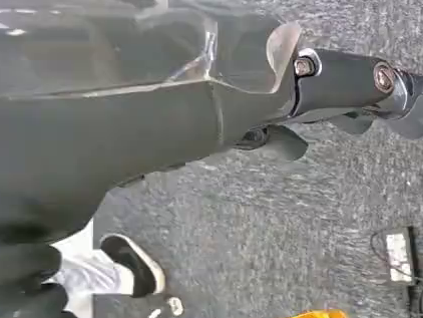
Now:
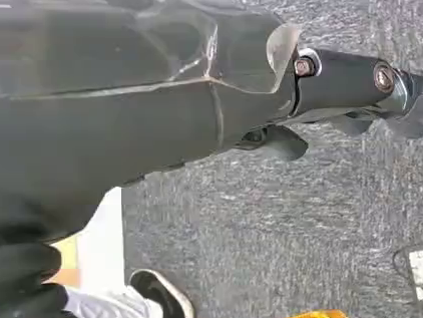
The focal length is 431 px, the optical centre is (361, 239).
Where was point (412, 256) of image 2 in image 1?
[389, 238]
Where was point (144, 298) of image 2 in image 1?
[115, 263]
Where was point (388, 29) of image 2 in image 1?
[383, 14]
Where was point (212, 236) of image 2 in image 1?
[188, 205]
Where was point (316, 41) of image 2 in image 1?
[309, 19]
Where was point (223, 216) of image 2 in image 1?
[201, 186]
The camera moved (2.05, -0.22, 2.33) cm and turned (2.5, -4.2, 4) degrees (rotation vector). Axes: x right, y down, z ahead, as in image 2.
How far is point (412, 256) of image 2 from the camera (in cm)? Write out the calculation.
In image 1: (389, 238)
Lens distortion: small
With the camera's turn undone = (389, 238) rotated by (-2.5, 4.2, -4) degrees = (421, 254)
Shift in x = 421 − 412 = 9 px, too small to triangulate
Depth ≈ 77.2 cm
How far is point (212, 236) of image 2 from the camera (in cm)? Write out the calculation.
In image 1: (188, 205)
Lens distortion: small
With the camera's turn undone = (188, 205) rotated by (-2.5, 4.2, -4) degrees = (223, 235)
Shift in x = 223 − 212 = 11 px
Pixels from centre = 223 − 361 = -138 px
Depth = (focal length × move right − pixels from centre × move ahead) ÷ shift = (431 × 2.05 − (-138) × 2.33) ÷ 11 = (883.55 − (-321.54)) ÷ 11 = 1205.09 ÷ 11 = 109.6 cm
